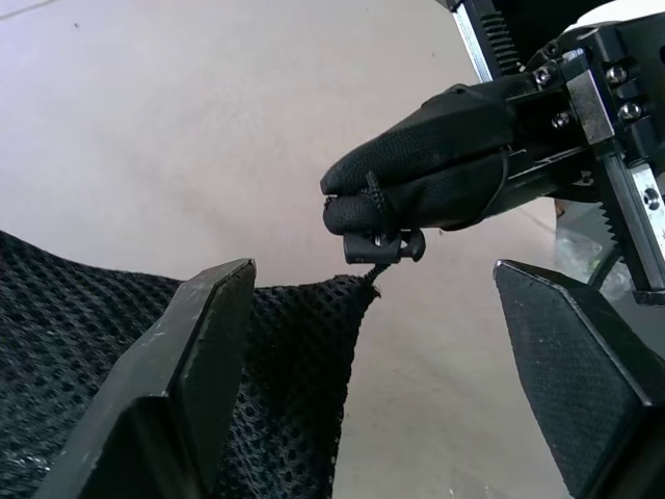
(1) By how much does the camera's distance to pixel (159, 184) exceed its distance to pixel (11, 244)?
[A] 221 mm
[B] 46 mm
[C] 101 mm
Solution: C
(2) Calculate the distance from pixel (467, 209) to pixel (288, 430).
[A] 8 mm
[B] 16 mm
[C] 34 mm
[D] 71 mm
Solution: D
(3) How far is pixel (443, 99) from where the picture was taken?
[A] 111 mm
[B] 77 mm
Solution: A
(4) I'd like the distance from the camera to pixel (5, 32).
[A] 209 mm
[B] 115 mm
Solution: A
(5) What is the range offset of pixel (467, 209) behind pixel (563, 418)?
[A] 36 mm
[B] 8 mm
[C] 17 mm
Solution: A
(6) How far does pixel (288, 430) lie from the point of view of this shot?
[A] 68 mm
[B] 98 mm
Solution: B
